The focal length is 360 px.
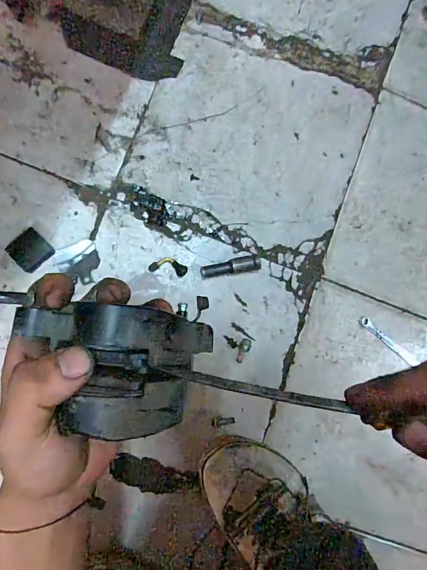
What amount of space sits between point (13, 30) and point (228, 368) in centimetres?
53.2

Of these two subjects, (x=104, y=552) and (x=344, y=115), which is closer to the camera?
(x=104, y=552)

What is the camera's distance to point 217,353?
1.564 feet

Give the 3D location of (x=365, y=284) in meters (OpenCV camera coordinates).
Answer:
(0.220, -0.001, 0.514)

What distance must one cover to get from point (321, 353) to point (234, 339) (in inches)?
4.94

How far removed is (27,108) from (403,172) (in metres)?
0.535

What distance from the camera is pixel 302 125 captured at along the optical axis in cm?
51.6

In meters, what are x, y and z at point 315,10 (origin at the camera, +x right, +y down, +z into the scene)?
(0.153, -0.408, 0.529)

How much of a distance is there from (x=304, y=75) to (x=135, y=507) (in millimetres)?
632

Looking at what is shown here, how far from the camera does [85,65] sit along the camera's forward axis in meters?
0.479

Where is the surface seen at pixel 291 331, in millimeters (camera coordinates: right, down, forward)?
(106, 64, 486)

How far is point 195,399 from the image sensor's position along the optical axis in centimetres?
47.5

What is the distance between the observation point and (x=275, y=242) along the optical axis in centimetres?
49.7

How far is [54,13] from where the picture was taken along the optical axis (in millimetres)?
476

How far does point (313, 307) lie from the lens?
49.8 centimetres

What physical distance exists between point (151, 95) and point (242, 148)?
143 mm

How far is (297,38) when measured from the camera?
0.523 m

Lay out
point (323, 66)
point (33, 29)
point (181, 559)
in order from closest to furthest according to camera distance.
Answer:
point (181, 559) < point (33, 29) < point (323, 66)

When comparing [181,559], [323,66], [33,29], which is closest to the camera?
[181,559]

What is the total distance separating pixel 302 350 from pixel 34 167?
43.5 cm

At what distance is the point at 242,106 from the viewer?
507mm

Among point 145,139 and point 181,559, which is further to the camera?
point 145,139

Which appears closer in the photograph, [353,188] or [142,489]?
[142,489]
